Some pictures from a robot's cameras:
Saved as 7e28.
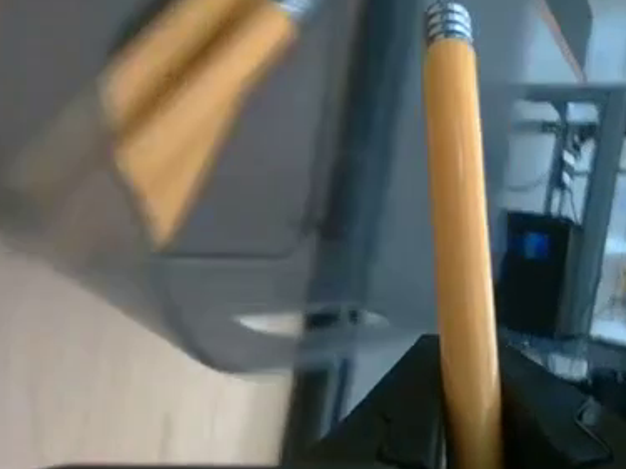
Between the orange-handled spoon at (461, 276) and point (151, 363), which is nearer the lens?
the orange-handled spoon at (461, 276)
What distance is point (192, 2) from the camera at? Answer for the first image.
16.7 cm
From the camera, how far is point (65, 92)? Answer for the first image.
15.1 cm
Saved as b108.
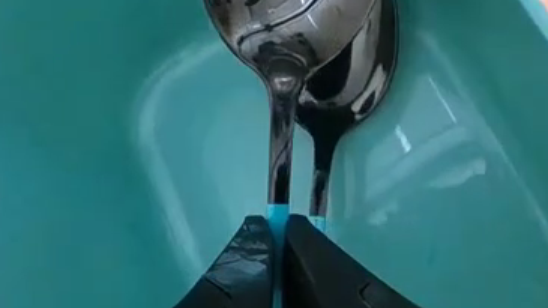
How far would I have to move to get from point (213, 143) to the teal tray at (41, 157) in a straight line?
6.3 cm
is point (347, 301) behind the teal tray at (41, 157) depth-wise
no
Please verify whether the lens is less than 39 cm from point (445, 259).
yes
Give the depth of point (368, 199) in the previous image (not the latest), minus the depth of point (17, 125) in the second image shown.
8.0 cm
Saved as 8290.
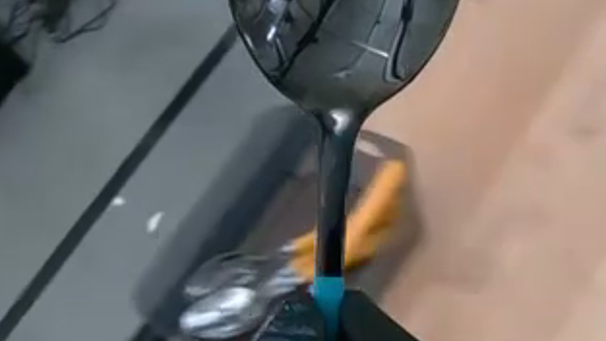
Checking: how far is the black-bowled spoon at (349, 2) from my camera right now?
10.8 cm
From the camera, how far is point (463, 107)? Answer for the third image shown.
53.7 cm
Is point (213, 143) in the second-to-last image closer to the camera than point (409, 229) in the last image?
yes
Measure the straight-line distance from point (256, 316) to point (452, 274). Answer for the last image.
14.8 cm
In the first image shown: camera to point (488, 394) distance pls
7.6 cm
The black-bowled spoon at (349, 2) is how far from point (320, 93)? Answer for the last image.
1.6 cm
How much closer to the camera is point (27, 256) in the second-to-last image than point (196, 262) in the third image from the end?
6.1 cm
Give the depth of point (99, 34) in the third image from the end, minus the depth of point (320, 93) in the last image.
4.9 cm
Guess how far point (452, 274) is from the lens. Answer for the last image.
46.0 cm
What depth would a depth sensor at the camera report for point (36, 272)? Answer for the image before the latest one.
13.7 cm
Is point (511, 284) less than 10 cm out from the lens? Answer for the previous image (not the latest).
no
